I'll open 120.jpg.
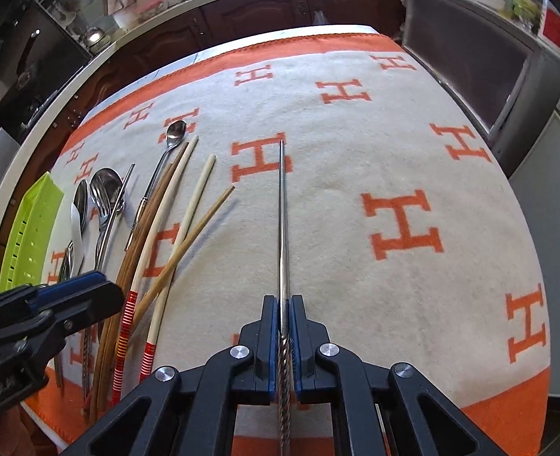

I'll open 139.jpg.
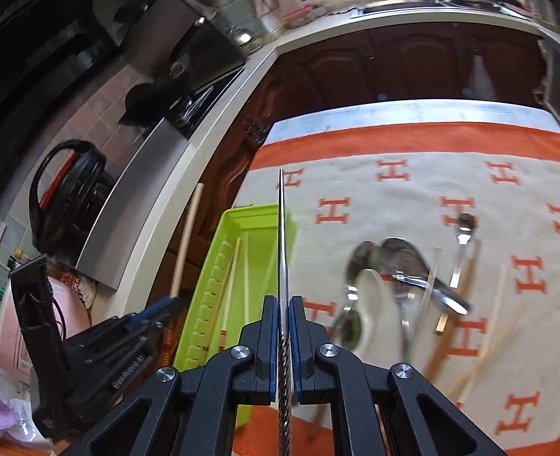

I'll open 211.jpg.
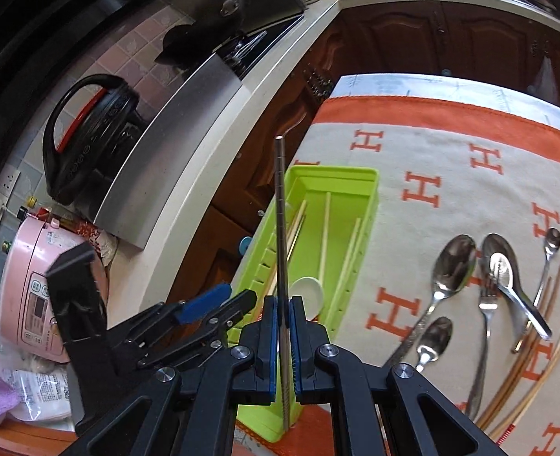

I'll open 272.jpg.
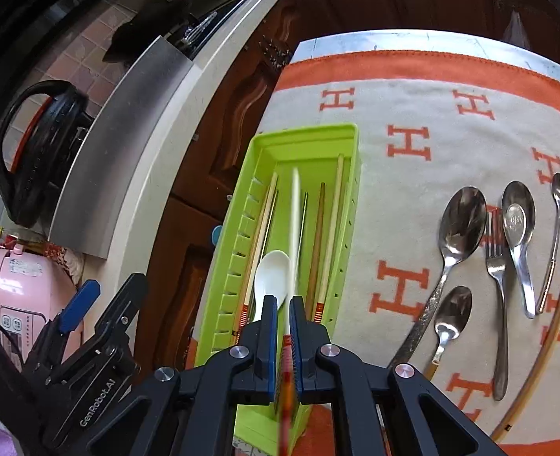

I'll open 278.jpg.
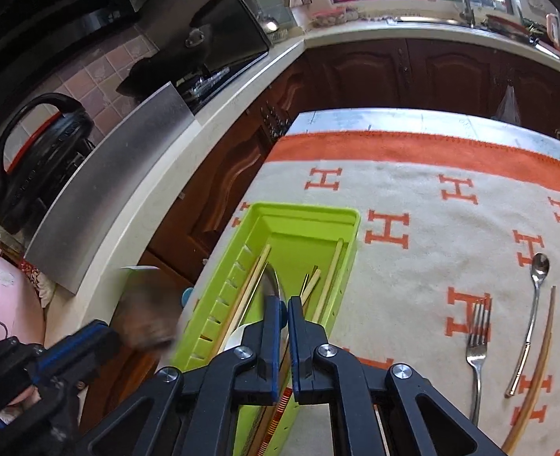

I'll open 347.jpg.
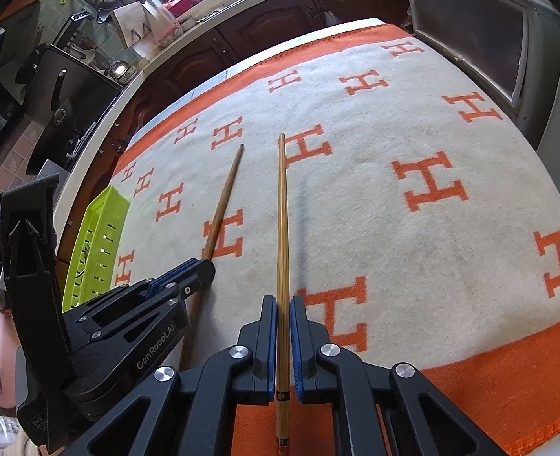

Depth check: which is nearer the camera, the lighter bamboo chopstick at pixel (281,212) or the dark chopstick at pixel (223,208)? the lighter bamboo chopstick
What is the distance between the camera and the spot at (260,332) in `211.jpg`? 8.7cm
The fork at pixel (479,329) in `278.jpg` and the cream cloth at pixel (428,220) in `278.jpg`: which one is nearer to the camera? the fork
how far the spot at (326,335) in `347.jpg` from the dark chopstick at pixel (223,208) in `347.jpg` 16.2cm
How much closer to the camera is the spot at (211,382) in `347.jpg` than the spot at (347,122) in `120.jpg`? 12.1cm
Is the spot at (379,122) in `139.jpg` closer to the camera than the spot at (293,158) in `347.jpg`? no
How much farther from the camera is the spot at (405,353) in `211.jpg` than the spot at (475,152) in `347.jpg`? 5.0cm
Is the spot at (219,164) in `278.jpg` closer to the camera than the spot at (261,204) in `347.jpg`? no
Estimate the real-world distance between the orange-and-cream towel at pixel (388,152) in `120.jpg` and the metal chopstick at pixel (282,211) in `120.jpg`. 9.2cm
